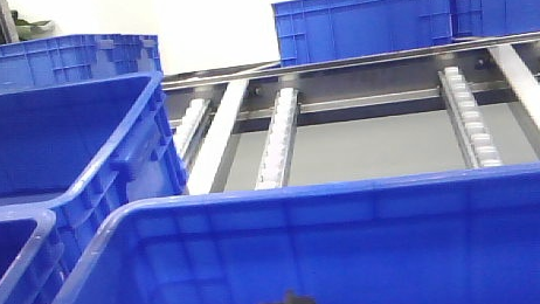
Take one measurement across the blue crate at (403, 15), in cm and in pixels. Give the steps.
True span: about 42.3 cm
Opposite edges: (277, 36), (449, 9)
Span in pixels = sqrt((449 - 277)^2 + (36 - 9)^2) = 174 px
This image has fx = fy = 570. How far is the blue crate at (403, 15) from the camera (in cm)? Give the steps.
Distance from the camera = focal length * true span / span in pixels = 570 * 42.3 / 174 = 138.6 cm
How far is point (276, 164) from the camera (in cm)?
85.6
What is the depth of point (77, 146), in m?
0.828
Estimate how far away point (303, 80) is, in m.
1.111
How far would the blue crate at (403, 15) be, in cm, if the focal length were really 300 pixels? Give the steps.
Distance from the camera = focal length * true span / span in pixels = 300 * 42.3 / 174 = 72.9 cm
